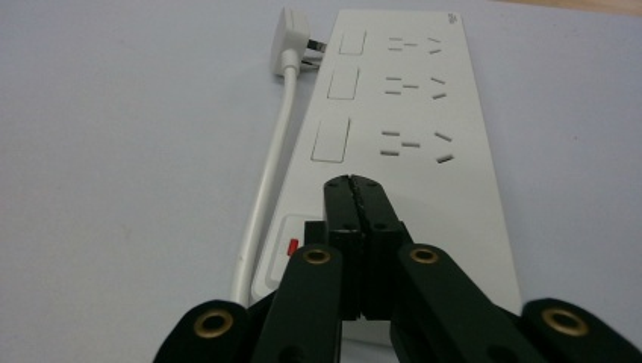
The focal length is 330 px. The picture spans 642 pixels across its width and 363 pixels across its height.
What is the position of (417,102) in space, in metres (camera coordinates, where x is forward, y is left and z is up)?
(0.163, -0.048, 0.039)

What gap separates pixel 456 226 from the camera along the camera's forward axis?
0.386 ft

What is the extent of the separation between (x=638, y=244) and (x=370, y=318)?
0.133 m

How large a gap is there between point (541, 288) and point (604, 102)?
138 millimetres

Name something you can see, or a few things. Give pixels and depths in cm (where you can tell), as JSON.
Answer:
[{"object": "plug", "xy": [292, 35], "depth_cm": 20.0}, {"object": "small red switch", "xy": [292, 245]}]

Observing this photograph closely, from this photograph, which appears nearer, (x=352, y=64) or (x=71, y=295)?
(x=71, y=295)

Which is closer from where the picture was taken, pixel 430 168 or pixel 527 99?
pixel 430 168

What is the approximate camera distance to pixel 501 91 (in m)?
0.204

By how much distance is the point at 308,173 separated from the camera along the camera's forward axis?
0.137 m

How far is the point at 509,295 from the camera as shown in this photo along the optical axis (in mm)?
100

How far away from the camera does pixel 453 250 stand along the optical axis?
112 millimetres

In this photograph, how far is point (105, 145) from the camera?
190 mm

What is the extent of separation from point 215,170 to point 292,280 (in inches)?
4.89

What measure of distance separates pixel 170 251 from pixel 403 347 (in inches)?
4.42

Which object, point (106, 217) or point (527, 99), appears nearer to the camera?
point (106, 217)

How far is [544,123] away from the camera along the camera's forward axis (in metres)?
0.184

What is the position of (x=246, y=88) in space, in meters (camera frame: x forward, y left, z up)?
(0.220, 0.050, 0.062)

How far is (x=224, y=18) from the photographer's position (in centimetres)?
29.0
